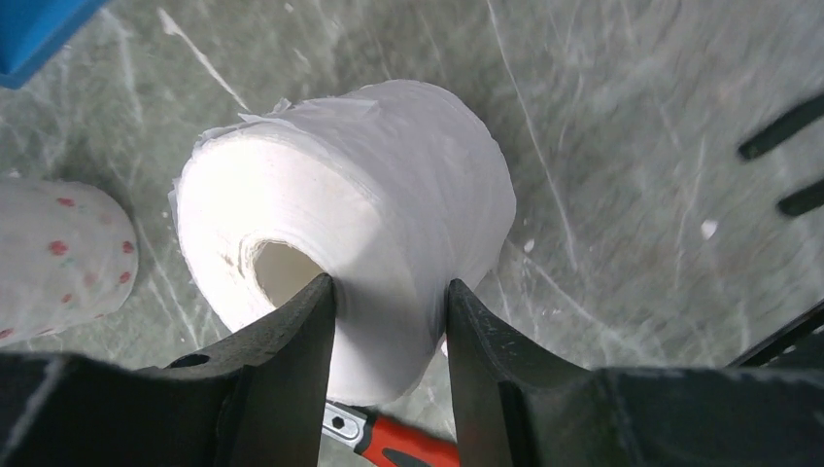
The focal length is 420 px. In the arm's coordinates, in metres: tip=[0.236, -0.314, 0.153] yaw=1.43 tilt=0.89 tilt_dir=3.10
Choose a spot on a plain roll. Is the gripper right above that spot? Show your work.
Plain roll: pixel (353, 187)
Where the gripper would land: (393, 285)
Gap right in the image ~ -0.007 m
Gap up in the image ~ 0.032 m
Image right, in the arm's axes = (cos(yaw), sin(yaw)) = (cos(1.43), sin(1.43)) = (0.140, 0.990)
Image up, in the arm's axes = (-sin(yaw), cos(yaw)) = (-0.990, 0.140)
Move = gap right * image right + gap up * image up = -0.007 * (0.140, 0.990) + 0.032 * (-0.990, 0.140) = (-0.033, -0.002) m
Target = tip + move = (0.236, -0.314) + (-0.033, -0.002) = (0.203, -0.316) m
Distance to move = sqrt((-0.033)**2 + (-0.002)**2) = 0.033 m
Lined up (within 0.02 m)? 0.033 >= 0.02, so no
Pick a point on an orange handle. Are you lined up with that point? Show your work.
Orange handle: pixel (401, 447)
Where the gripper would land: (393, 285)
Gap right in the image ~ -0.015 m
Gap up in the image ~ -0.124 m
Image right, in the arm's axes = (cos(yaw), sin(yaw)) = (cos(1.43), sin(1.43)) = (0.140, 0.990)
Image up, in the arm's axes = (-sin(yaw), cos(yaw)) = (-0.990, 0.140)
Move = gap right * image right + gap up * image up = -0.015 * (0.140, 0.990) + (-0.124) * (-0.990, 0.140) = (0.121, -0.032) m
Target = tip + move = (0.236, -0.314) + (0.121, -0.032) = (0.357, -0.346) m
Distance to move = sqrt(0.121**2 + (-0.032)**2) = 0.125 m
Lined up (within 0.02 m)? 0.125 >= 0.02, so no
